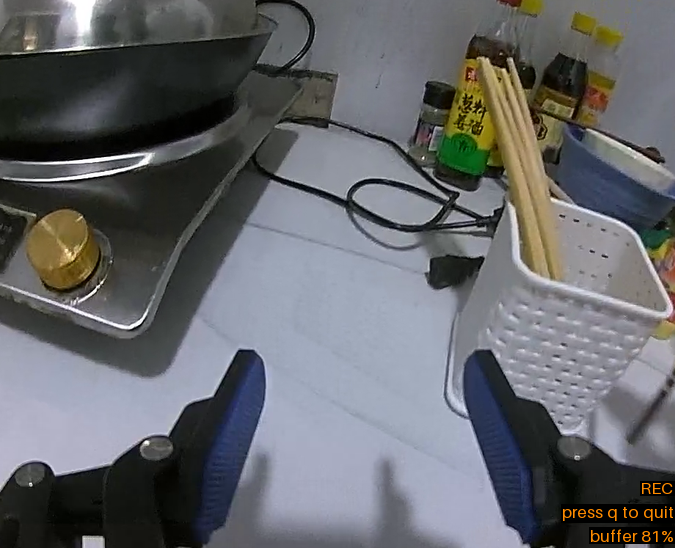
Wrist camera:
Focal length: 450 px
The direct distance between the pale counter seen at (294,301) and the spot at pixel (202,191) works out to 10.5 cm.
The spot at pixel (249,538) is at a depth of 19.1 cm.
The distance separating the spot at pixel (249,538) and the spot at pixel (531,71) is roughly 55.8 cm.
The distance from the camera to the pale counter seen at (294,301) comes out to 33.0 cm.
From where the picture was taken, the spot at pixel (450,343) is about 31.9 cm away.
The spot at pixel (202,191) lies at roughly 27.6 cm from the camera.
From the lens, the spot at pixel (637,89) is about 51.6 cm away.
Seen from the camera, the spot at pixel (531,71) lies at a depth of 48.2 cm.
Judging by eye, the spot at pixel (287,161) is 50.6 cm from the camera.
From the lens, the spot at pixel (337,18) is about 52.5 cm away.
